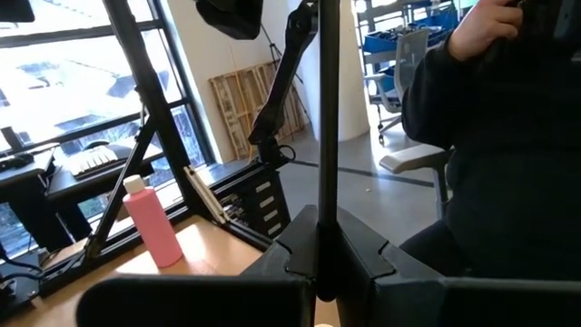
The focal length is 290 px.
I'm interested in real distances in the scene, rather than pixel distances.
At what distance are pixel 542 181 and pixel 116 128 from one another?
3.505 metres

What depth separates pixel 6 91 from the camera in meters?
2.539

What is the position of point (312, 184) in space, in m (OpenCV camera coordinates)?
(0.175, 0.164, 2.640)

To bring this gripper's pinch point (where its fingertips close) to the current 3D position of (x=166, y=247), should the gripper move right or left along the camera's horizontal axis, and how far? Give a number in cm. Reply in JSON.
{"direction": "left", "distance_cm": 22.8}

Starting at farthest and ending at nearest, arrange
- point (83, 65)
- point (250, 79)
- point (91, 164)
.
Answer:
point (250, 79)
point (83, 65)
point (91, 164)

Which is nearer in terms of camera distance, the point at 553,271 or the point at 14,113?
the point at 553,271

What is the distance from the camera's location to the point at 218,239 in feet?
1.821

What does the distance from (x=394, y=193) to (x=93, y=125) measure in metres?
2.965

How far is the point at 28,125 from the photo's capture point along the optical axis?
266.0 cm

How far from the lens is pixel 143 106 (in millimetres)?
577

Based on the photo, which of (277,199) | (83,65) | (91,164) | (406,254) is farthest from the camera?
(83,65)

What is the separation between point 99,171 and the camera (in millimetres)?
951

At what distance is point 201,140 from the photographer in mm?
3585

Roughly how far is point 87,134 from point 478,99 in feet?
11.276

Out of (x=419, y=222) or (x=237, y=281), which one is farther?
(x=419, y=222)

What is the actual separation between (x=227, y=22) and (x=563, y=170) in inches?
20.79

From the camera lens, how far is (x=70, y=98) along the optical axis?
282.7 centimetres

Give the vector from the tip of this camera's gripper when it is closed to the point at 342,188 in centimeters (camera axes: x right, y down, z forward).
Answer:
(40.1, 16.4, 234.0)

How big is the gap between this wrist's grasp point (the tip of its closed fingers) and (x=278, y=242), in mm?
38

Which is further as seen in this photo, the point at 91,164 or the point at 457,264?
the point at 91,164

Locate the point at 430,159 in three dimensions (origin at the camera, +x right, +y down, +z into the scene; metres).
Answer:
(0.345, -0.018, 0.735)

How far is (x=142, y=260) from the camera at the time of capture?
54.4 cm

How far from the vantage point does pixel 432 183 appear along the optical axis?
7.113 feet

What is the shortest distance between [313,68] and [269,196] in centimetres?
289.4

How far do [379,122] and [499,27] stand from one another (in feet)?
10.417

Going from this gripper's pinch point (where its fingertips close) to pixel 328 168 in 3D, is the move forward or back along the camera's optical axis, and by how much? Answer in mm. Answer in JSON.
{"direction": "back", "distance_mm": 28}

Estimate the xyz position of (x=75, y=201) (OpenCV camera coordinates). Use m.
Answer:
(-0.662, 0.106, 0.885)
